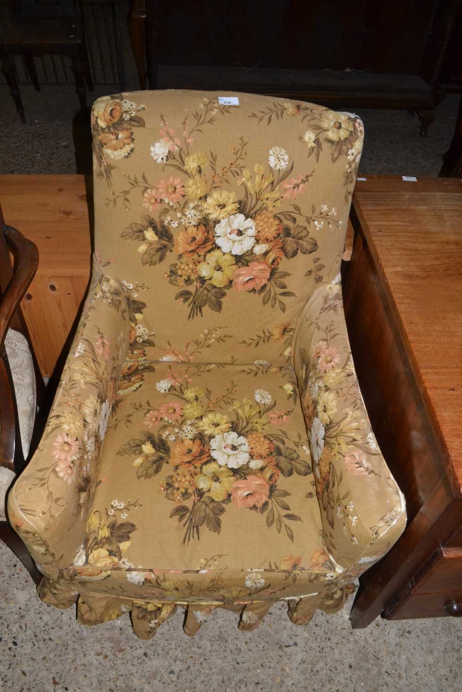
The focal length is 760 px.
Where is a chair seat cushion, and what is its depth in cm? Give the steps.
Location: (205, 489)
Edge pixels: (155, 597), (263, 362)
Size in the image = √((263 - 155)² + (597 - 362)²) = 259 px
True size ≈ 48.9 cm
Depth = focal length · true size / size in the image = 760 · 48.9 / 259 = 143.5 cm
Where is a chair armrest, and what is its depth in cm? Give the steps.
Location: (74, 433)
Edge pixels: (38, 566), (113, 281)
Size in the image = √((113 - 38)² + (566 - 281)²) = 295 px
True size ≈ 52.5 cm
Depth = focal length · true size / size in the image = 760 · 52.5 / 295 = 135.3 cm
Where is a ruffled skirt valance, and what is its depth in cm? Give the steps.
Location: (192, 610)
Edge pixels: (40, 596), (339, 610)
Size in the image = √((339 - 40)² + (610 - 596)²) = 299 px
True size ≈ 61.1 cm
Depth = focal length · true size / size in the image = 760 · 61.1 / 299 = 155.3 cm
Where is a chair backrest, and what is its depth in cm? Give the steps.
Location: (219, 217)
Edge pixels: (192, 358), (244, 95)
Size in the image = √((244 - 192)² + (358 - 95)²) = 268 px
True size ≈ 53.1 cm
Depth = focal length · true size / size in the image = 760 · 53.1 / 268 = 150.6 cm
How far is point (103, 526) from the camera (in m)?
1.387
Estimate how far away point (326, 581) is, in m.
1.369
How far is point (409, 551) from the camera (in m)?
1.388
